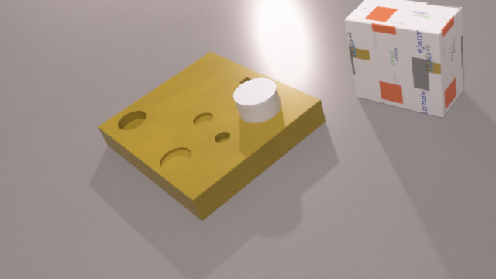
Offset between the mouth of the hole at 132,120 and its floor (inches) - 0.4 inches
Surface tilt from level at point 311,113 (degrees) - 89 deg
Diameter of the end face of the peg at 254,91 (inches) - 1.6 inches
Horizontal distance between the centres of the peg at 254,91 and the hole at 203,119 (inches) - 2.2 inches
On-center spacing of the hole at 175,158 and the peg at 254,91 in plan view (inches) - 3.6 inches
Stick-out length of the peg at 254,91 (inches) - 0.8 inches
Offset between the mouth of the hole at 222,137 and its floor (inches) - 0.3 inches
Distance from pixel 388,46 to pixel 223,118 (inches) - 6.5 inches
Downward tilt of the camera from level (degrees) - 38 deg
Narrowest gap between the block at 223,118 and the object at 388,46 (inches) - 1.7 inches
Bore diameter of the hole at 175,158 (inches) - 1.2 inches
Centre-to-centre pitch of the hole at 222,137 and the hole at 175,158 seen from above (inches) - 1.8 inches
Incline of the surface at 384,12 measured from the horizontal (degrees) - 0 deg
